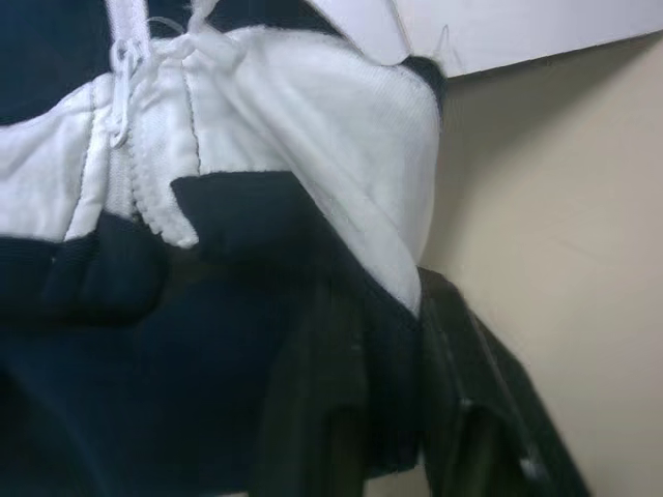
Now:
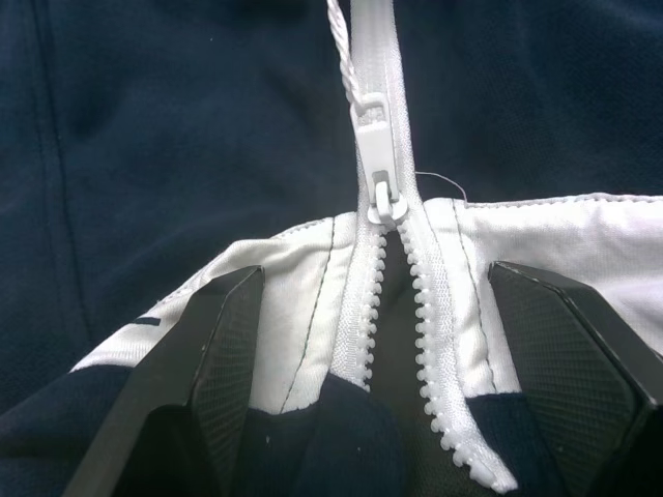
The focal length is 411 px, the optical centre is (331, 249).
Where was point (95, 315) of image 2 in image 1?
out of view
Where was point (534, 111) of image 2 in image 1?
out of view
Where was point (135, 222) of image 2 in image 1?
out of view
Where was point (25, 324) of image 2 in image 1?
out of view
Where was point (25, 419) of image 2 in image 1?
out of view
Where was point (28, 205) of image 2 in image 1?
out of view
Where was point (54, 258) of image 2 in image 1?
out of view
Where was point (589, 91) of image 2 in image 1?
out of view
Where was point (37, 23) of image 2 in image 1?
out of view
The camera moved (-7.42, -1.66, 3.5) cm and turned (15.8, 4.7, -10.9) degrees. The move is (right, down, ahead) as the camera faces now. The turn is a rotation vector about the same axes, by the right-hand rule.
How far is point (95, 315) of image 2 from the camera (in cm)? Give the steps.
Match in image 1: out of view, so can't triangulate
Estimated depth ~ 10.0 cm
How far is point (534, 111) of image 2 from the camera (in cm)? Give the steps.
Match in image 1: out of view, so can't triangulate
Estimated depth ~ 10.5 cm
